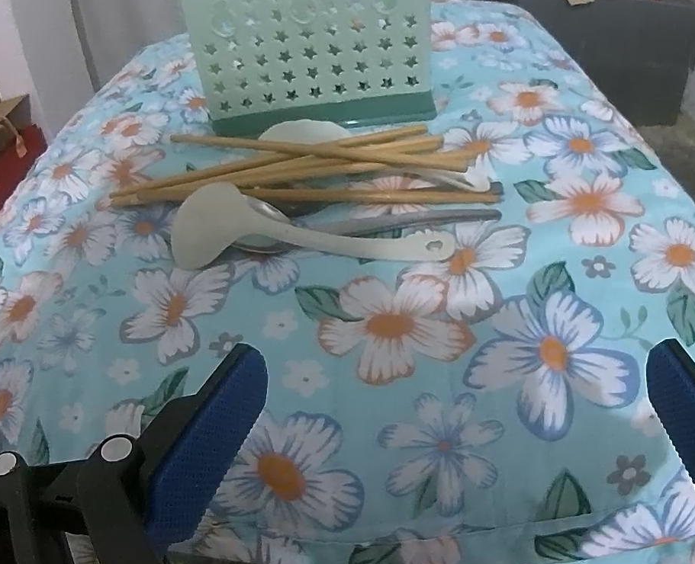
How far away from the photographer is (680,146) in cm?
103.9

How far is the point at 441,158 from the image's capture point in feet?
0.912

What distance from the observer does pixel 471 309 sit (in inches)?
8.61

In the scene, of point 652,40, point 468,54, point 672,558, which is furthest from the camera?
point 652,40

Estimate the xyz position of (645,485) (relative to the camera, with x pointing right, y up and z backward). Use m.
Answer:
(0.114, -0.089, -0.151)

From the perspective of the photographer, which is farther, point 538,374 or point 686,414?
point 538,374

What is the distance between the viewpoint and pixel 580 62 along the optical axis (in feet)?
3.267

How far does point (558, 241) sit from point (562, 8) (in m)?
0.985

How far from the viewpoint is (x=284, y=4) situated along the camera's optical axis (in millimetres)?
281

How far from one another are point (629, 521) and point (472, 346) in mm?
106

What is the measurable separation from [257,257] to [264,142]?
96mm

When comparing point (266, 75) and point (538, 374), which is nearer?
point (538, 374)

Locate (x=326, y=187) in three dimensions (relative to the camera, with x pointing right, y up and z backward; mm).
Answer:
(-15, 61, -301)

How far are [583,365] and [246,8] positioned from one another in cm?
30.4

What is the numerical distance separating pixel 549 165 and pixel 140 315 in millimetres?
269

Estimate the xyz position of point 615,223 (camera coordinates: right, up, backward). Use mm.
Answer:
(151, 31, -235)

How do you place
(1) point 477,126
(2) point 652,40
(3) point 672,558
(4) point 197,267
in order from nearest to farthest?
(3) point 672,558 → (4) point 197,267 → (1) point 477,126 → (2) point 652,40

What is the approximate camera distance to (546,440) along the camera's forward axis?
16.9cm

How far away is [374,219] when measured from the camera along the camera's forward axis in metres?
0.271

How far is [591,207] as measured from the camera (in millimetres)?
247

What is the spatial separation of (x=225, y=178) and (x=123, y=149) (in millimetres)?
117

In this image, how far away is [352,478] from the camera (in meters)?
0.176
